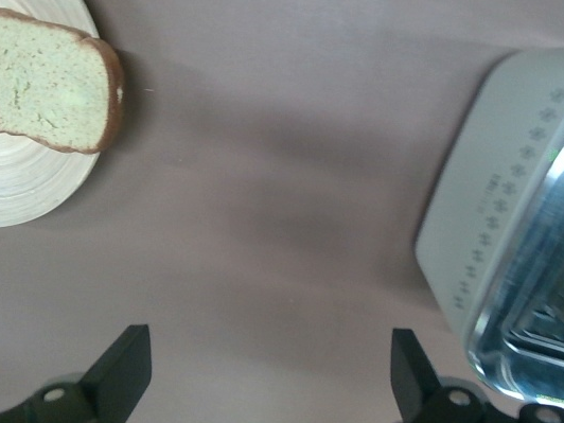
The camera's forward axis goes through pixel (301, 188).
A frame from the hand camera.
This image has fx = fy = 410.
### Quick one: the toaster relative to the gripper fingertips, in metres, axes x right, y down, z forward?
(0.151, -0.024, 0.090)

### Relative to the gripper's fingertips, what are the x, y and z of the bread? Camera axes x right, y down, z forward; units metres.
(-0.207, -0.157, 0.200)

